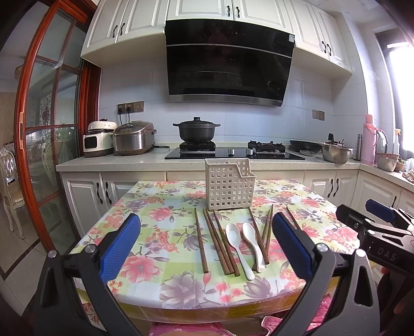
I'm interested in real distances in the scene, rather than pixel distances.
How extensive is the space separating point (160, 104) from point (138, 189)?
84.6 centimetres

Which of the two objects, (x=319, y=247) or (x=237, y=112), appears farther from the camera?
(x=237, y=112)

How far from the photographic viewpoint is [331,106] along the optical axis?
1225mm

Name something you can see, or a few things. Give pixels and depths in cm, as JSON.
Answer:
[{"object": "tabletop", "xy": [145, 207], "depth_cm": 49.5}, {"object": "lone chopstick", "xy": [201, 244], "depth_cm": 32.8}, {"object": "white basket", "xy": [228, 187], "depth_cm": 46.6}]

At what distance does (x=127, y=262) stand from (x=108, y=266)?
0.845ft

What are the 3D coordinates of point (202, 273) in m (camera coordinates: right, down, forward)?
(-0.007, 0.189, 0.249)

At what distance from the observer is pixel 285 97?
1212 millimetres

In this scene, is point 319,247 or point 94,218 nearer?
point 319,247

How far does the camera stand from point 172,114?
123.1 centimetres

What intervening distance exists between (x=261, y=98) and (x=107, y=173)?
1184mm

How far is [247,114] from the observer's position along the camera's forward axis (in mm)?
1251

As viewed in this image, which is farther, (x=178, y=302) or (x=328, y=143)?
(x=328, y=143)

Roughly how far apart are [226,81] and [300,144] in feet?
2.478

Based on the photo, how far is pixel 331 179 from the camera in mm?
804

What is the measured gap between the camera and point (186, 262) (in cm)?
27.5

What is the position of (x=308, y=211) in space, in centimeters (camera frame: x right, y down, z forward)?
(33.9, 13.8, 44.0)

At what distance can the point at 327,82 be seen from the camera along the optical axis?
1.153 metres

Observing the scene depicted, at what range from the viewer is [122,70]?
1.092 meters
